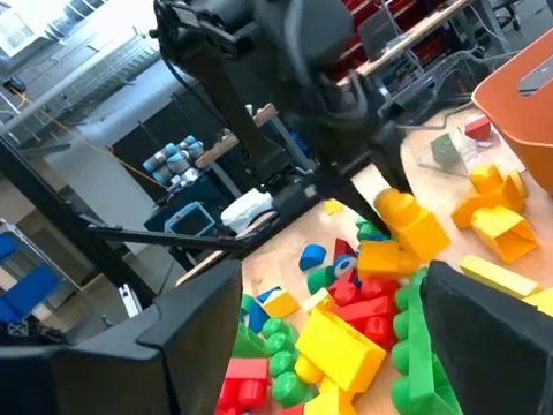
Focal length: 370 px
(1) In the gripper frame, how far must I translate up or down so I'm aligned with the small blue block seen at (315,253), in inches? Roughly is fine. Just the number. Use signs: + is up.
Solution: -8
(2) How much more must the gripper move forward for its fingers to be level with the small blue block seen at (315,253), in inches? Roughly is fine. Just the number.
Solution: 16
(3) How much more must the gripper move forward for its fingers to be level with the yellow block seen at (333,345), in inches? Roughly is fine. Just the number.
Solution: 6
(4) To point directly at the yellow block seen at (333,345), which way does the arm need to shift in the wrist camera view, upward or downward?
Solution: down
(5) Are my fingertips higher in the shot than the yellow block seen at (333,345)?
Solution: yes
